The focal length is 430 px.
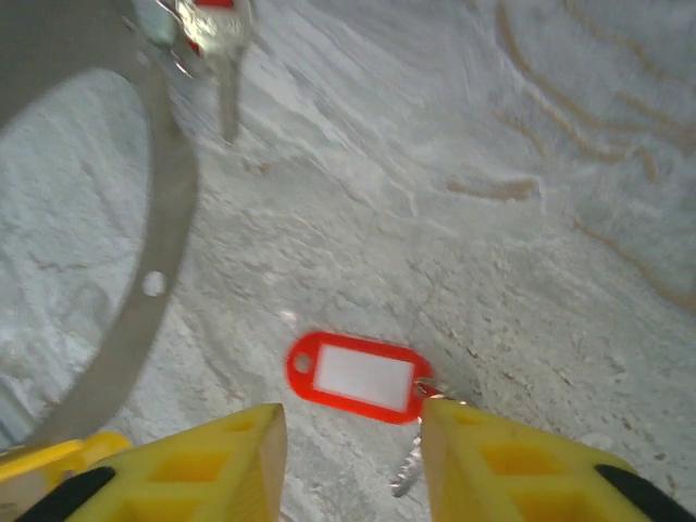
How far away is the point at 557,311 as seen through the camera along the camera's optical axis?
109 mm

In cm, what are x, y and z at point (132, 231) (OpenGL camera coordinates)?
(-9.2, 1.3, -18.0)

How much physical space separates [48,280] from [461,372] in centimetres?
20.1

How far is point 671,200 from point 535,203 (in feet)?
0.096

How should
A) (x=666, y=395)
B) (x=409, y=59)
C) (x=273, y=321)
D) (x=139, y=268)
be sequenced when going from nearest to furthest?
(x=666, y=395)
(x=409, y=59)
(x=273, y=321)
(x=139, y=268)

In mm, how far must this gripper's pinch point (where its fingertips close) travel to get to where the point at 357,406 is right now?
41

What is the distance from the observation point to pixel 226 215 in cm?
15.7

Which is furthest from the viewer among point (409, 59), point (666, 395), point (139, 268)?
point (139, 268)

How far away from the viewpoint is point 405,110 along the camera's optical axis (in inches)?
4.96

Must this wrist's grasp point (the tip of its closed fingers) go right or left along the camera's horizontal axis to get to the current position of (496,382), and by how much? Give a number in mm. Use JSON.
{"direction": "right", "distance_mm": 39}

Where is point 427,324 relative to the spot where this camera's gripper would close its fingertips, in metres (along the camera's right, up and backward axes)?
(0.022, 0.017, -0.031)

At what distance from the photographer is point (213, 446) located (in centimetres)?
7.2

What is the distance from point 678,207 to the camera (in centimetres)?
9.8

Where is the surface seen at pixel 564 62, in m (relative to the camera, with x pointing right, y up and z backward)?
(0.055, 0.051, -0.107)

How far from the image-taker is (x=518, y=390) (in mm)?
114

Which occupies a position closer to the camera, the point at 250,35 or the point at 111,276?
the point at 250,35

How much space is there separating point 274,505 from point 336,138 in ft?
0.337

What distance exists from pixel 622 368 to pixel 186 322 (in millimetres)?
146

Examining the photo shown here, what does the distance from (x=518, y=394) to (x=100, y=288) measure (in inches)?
6.95

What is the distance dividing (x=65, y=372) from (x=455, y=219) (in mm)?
197

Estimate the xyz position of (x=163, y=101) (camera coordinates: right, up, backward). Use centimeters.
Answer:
(-7.5, 6.4, -16.9)

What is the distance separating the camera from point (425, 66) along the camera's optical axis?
123mm

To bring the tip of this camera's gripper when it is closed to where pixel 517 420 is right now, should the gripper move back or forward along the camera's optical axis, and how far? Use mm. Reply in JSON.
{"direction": "forward", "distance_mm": 21}

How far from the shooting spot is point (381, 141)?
129 mm

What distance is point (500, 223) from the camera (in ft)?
0.377

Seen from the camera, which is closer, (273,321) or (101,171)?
(273,321)

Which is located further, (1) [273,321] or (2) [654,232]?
(1) [273,321]
